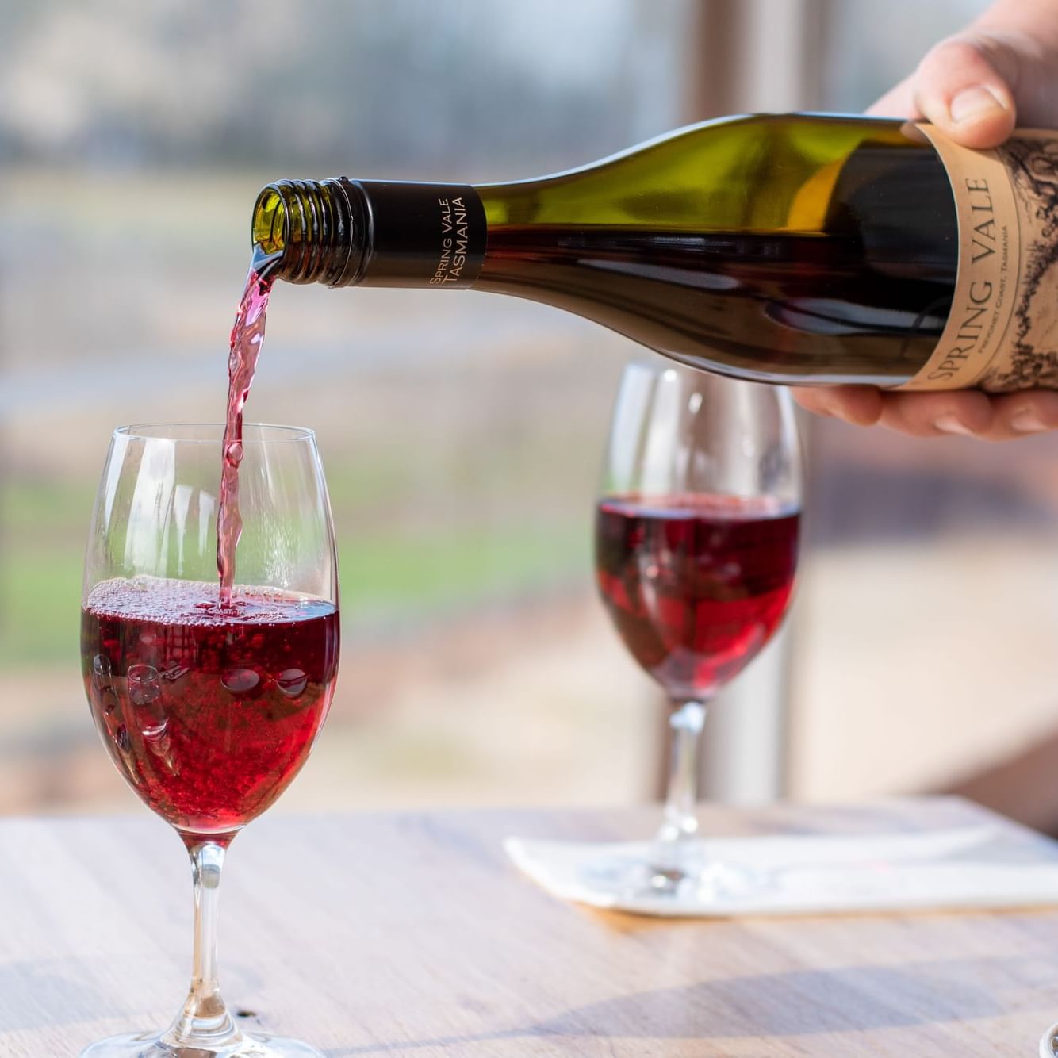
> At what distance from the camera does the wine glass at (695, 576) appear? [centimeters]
It's 81.8 cm away.
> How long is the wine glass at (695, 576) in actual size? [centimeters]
Somewhere around 18.2 cm.
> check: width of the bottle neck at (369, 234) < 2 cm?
Nope.
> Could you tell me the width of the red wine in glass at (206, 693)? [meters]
Maybe 0.069 m.
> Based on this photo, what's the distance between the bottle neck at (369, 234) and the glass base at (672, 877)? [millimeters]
Around 248 mm, point to point.
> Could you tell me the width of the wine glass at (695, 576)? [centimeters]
About 6.8 cm, judging by the image.
